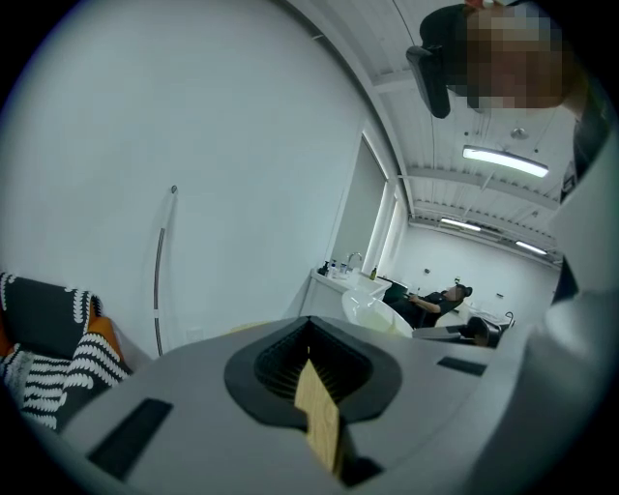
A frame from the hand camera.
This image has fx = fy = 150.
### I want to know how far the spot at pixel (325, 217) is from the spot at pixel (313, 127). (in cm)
65.7

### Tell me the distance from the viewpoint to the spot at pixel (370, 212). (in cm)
213.3

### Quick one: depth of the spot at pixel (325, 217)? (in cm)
113.6

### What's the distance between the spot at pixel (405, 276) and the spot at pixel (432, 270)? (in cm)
86.6

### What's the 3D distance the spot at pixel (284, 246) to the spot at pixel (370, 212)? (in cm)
173.6

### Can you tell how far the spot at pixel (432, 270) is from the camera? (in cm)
362.5

